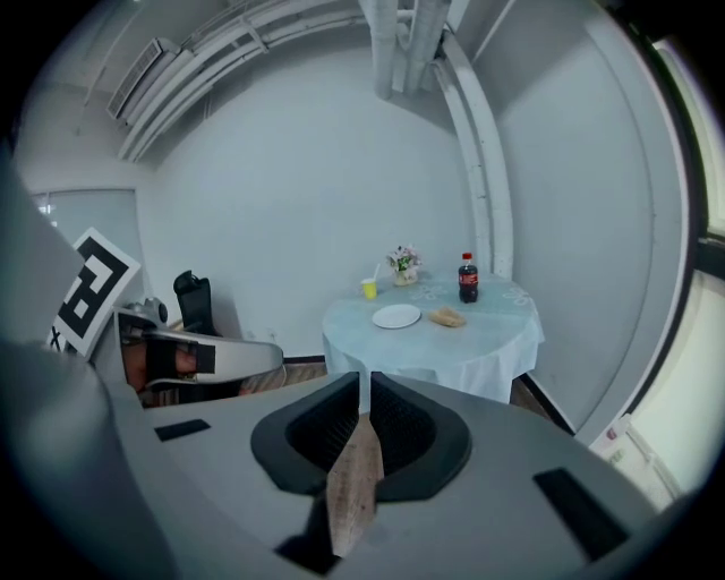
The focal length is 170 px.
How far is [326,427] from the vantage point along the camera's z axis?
0.065 m

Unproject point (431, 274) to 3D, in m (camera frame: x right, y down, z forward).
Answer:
(0.374, -0.077, 0.903)

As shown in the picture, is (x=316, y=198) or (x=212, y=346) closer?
(x=212, y=346)

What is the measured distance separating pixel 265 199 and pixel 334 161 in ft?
1.931

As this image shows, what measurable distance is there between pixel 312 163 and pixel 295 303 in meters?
1.060

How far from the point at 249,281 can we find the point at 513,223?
72.06 inches

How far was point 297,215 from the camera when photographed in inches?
44.73

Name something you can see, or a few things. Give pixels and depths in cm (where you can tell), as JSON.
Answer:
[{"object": "plate", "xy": [395, 316], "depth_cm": 53.9}, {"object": "black chair", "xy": [194, 299]}]

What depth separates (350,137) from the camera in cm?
94.9

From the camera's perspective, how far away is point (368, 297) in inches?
29.90

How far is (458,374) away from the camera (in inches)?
11.76

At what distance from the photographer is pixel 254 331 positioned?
1464mm

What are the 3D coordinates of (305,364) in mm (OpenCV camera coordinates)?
(-541, 710, 1490)

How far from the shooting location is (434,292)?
2.159 ft

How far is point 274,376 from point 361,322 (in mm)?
1345

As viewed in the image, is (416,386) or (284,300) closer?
(416,386)

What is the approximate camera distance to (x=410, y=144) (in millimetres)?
933

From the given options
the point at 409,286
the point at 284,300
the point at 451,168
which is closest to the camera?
the point at 409,286
